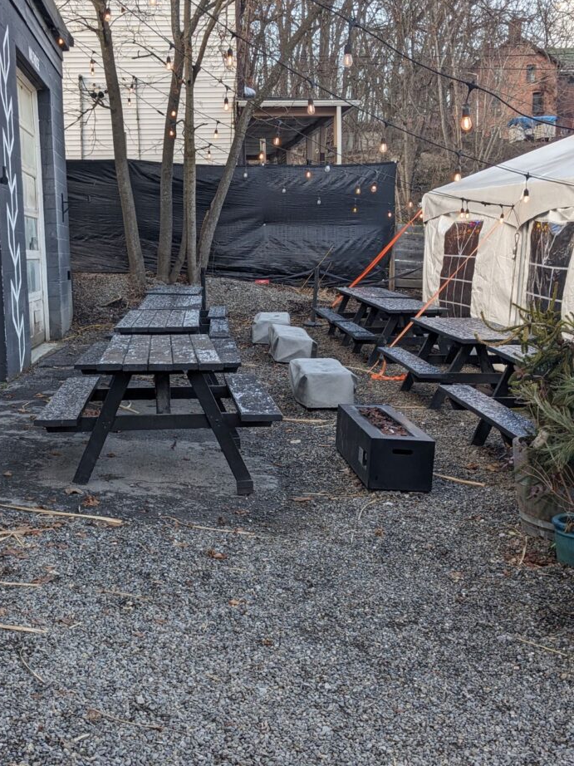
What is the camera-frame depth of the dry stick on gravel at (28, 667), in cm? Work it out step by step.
Opposite edges: (20, 650), (44, 684)
True size across the view ≈ 13.1 cm
Size in the image = √((44 - 20)² + (684 - 650)²) = 42 px
Focal length ≈ 720 px
Distance = focal length · true size / size in the image = 720 · 13.1 / 42 = 224.6 cm
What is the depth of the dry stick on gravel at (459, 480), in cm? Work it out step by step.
Opposite edges: (433, 476), (485, 486)
True size across the view ≈ 32.3 cm
Size in the image = √((485 - 433)² + (486 - 476)²) = 53 px
Distance = focal length · true size / size in the image = 720 · 32.3 / 53 = 438.8 cm
